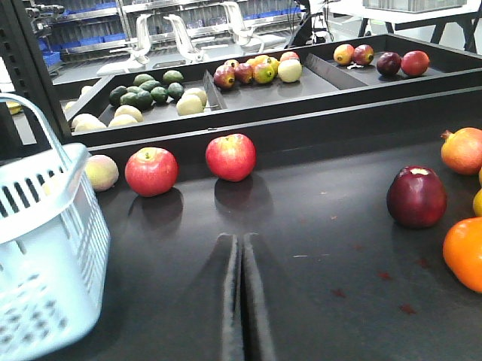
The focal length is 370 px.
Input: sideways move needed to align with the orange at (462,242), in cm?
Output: Right by 25.2 centimetres
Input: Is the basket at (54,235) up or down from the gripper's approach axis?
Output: Down
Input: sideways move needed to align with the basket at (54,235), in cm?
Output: Left by 17.9 centimetres
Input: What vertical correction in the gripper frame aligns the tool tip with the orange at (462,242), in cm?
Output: Down by 15.5 centimetres
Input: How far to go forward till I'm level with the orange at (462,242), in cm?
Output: Approx. 25.6 centimetres
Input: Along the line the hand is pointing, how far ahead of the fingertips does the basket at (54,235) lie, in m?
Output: Approx. 0.224 metres
